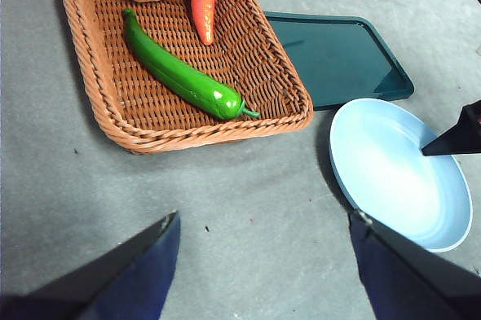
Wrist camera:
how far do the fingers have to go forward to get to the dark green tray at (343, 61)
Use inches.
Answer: The remaining forward travel before the fingers are even with the dark green tray at (343, 61) is 17.1 inches.
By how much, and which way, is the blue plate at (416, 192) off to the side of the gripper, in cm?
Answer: Centering the tool tip on the blue plate at (416, 192) calls for a sideways translation of 17.8 centimetres right.
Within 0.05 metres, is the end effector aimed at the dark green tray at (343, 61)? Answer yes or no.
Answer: No.
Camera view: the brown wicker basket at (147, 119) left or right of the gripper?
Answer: Relative to my fingers, the brown wicker basket at (147, 119) is on my left.
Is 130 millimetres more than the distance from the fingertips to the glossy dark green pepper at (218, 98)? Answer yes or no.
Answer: No.
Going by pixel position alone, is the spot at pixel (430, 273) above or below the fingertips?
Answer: In the camera image, the spot at pixel (430, 273) is below the fingertips.
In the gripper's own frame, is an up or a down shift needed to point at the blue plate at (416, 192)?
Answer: To aim directly at the blue plate at (416, 192), the end effector must shift, in its own frame, down.
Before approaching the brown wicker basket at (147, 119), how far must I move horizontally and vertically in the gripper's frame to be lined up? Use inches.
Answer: The alignment correction needed for the brown wicker basket at (147, 119) in the tool frame is 4.2 inches left and 0.8 inches down.
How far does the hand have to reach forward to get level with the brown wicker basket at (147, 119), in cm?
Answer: Measured along the approach axis, the fingertips are short of the brown wicker basket at (147, 119) by 21.2 centimetres.
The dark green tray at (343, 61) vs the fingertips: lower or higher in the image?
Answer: The dark green tray at (343, 61) is higher in the image.
